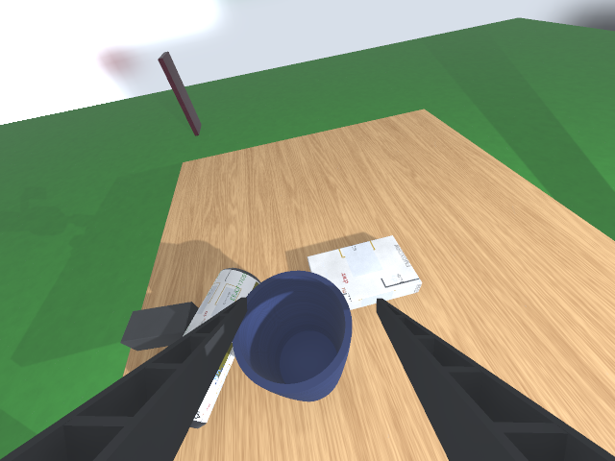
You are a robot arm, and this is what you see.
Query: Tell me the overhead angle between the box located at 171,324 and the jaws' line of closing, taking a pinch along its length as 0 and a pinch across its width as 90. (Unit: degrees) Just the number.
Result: 7
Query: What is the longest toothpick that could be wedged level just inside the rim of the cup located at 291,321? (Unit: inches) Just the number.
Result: 3
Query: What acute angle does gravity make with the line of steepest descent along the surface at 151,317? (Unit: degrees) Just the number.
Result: 90
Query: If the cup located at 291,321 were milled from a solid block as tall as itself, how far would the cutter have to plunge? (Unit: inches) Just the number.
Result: 4
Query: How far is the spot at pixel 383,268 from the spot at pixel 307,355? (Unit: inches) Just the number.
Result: 5
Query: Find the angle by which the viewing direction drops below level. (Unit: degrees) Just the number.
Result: 47
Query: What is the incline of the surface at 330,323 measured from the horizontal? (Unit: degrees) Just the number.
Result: 85
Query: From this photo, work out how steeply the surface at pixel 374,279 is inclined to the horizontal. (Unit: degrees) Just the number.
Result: 0
